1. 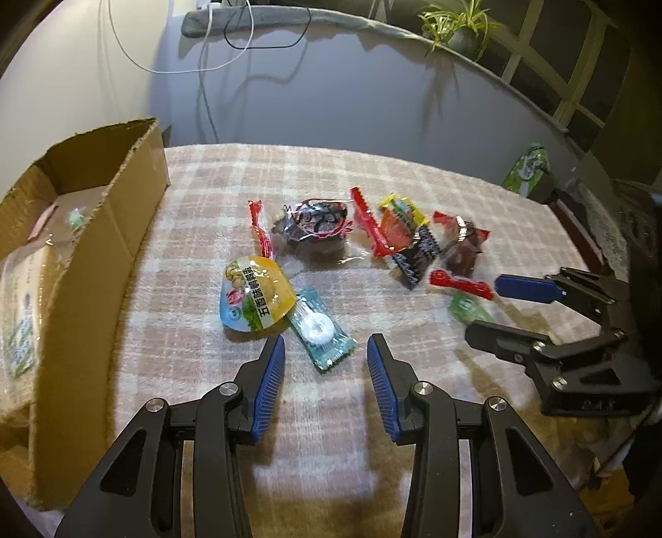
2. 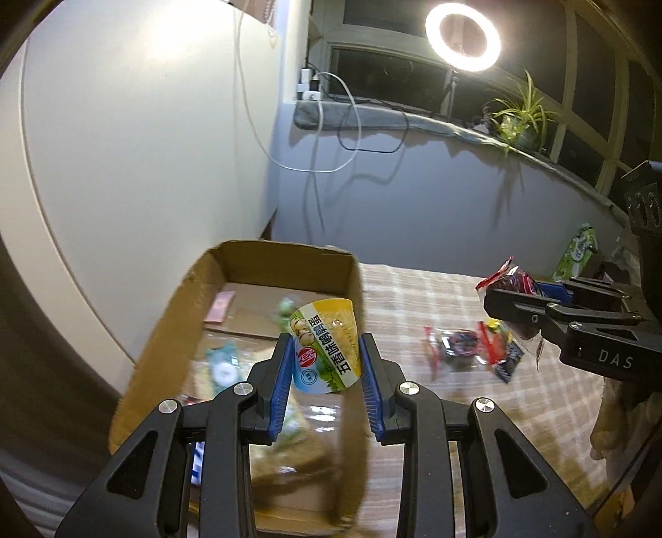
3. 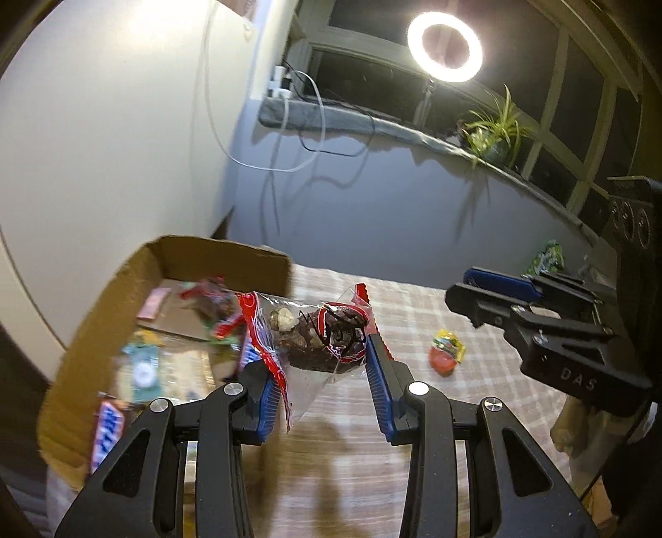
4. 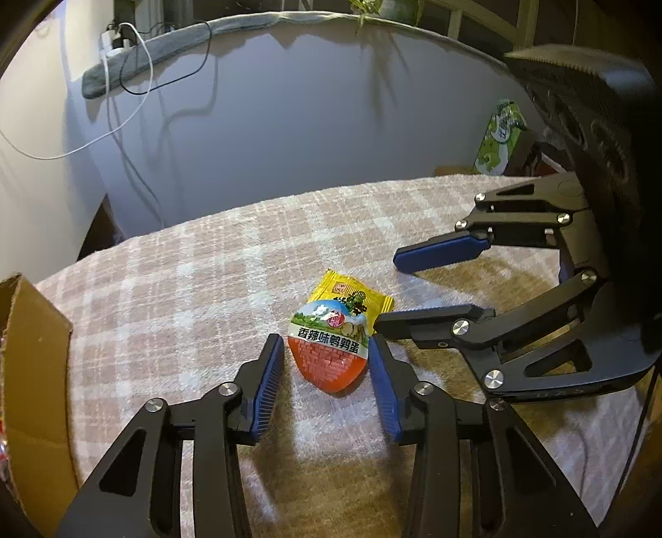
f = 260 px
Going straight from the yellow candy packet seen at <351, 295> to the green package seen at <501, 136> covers 78.9cm.
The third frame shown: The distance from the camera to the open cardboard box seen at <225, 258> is 25.1cm.
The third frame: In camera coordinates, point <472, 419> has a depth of 6.4cm.
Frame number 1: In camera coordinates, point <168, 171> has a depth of 18.8cm.
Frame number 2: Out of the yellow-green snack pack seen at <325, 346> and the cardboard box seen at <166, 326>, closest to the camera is the yellow-green snack pack.
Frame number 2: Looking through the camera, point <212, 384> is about 15.4cm away.
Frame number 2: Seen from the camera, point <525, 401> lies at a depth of 19.2cm.
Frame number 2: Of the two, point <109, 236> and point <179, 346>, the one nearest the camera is point <109, 236>.
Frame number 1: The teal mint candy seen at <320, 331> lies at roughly 13.1cm from the camera.
